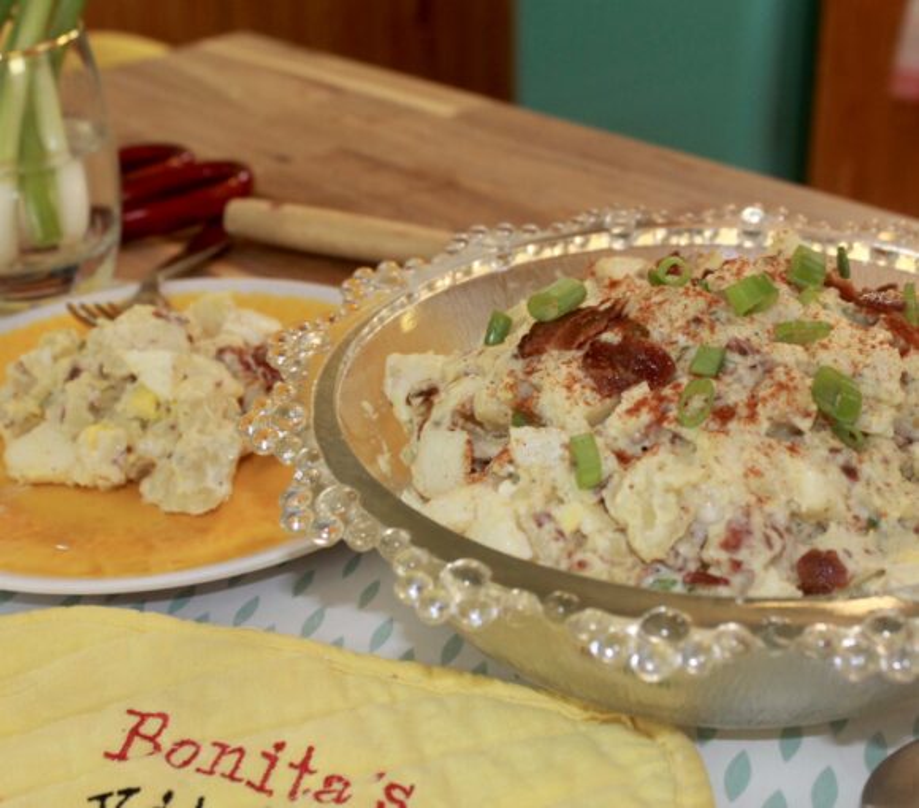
width of the sliced green onion at column 556, row 300? Answer in mm. Digits only.
=> 12
width of the silver fork? Answer in mm. Digits only.
=> 22
Need depth of the silver fork from the camera. Answer in mm. Digits only.
=> 1044
distance from the bacon piece at column 575, row 330 to the sliced green onion at column 556, row 300? Answer in mm. Digits only.
=> 18
What length does the sliced green onion at column 556, row 300 have? Answer in mm. Digits only.
=> 24
How far off is the bacon piece at column 575, row 330 from whoever took this picture? Answer in mm. Digits only.
=> 814
